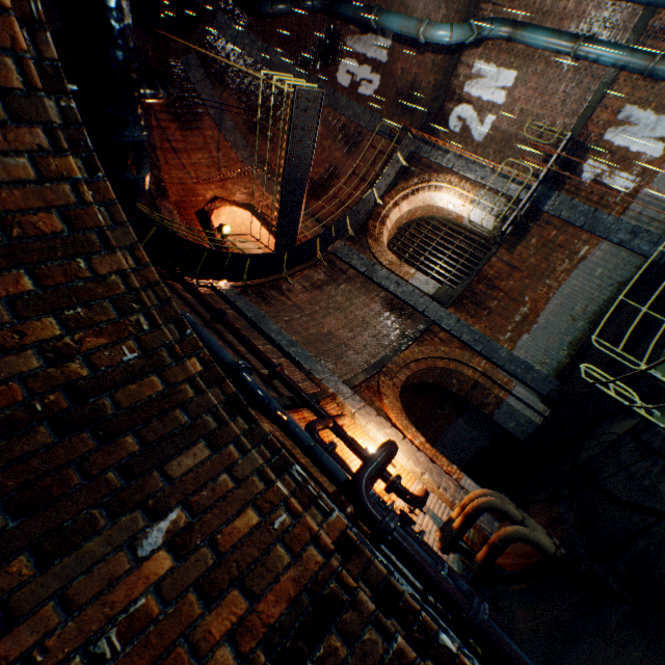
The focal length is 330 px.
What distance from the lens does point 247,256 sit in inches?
411

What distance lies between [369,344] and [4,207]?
32.6ft

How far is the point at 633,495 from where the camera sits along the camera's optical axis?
15.0 ft

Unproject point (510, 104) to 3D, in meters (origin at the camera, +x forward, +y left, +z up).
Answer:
(11.56, -6.20, 7.93)

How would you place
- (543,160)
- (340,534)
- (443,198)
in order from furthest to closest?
(443,198) → (543,160) → (340,534)

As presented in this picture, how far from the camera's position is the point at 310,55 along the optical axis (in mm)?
13656

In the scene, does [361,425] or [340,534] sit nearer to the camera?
[340,534]

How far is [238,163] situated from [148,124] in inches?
135

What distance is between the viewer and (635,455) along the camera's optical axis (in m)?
5.17

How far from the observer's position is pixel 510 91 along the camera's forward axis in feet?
37.6

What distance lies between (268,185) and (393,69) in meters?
6.78

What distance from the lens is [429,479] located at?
6793 mm

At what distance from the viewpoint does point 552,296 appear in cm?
1126

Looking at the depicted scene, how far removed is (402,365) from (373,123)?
10.6 meters

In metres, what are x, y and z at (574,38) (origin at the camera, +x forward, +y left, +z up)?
(9.62, -6.99, 8.49)

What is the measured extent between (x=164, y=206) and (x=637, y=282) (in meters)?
15.3

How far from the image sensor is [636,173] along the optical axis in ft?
33.3

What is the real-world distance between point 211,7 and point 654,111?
14.8 meters

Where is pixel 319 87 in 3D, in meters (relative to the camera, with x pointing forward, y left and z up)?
(14.04, 0.55, 10.33)

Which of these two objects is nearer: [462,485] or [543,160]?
[462,485]

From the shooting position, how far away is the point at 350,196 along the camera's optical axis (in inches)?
574

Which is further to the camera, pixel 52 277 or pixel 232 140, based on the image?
pixel 232 140

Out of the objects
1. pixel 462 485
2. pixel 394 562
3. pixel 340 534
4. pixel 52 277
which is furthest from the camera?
pixel 462 485
